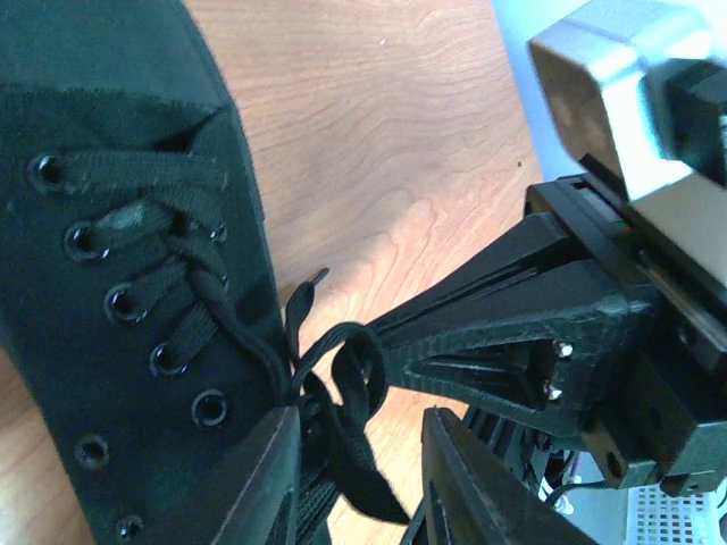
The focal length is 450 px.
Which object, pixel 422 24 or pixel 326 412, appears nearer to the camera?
pixel 326 412

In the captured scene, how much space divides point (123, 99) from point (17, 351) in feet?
0.210

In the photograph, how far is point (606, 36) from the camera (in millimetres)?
100

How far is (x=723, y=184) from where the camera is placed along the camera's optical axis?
0.097m

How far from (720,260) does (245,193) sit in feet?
0.461

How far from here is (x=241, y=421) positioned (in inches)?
4.56

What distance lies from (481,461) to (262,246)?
0.352 ft

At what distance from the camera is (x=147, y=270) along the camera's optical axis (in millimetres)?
107

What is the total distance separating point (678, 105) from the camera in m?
0.091

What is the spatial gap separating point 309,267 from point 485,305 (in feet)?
0.331

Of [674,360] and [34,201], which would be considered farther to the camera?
[674,360]

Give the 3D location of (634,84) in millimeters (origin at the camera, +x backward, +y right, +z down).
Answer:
(-93, 58, -40)

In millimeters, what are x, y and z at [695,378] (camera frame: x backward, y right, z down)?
(-116, 89, 27)

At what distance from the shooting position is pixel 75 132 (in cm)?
10.0

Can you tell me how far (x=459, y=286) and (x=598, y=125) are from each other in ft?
0.205

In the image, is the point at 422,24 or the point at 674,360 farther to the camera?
the point at 422,24

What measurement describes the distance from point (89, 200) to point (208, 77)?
0.058 metres

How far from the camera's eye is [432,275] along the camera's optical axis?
0.994 ft

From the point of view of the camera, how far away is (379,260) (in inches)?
10.22

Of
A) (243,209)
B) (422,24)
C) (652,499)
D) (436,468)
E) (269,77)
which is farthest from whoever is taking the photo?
(652,499)

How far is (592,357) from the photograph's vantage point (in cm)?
13.0

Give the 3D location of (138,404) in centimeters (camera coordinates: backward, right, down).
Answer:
(-10.5, -5.3, 3.1)

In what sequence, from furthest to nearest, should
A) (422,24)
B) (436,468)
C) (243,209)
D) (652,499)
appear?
(652,499) → (422,24) → (243,209) → (436,468)
